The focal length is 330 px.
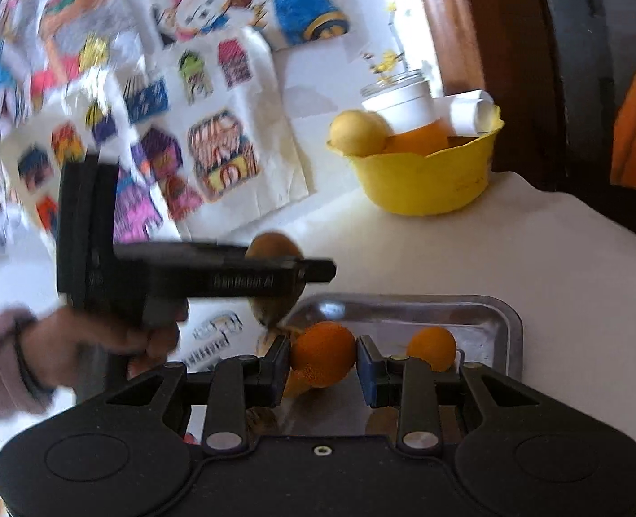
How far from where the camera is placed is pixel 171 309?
195mm

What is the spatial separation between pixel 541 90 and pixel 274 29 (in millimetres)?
423

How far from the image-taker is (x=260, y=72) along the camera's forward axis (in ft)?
1.233

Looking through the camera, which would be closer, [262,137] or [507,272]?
[507,272]

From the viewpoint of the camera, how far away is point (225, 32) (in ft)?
1.084

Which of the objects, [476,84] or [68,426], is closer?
[68,426]

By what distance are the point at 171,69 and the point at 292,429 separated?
1.292 feet

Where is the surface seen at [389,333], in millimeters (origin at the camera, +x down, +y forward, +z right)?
(60, 260, 57)

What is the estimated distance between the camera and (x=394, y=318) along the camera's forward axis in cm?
26.9

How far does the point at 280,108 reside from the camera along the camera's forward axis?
0.408 m

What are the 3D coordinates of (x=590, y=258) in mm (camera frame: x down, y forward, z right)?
(-2, 242, 257)

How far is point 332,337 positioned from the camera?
137 mm

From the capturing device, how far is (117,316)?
171 mm

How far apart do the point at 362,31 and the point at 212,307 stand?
1.395 ft

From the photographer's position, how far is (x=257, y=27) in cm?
35.0

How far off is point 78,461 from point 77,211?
0.132 metres

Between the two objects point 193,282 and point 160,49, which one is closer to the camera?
point 193,282
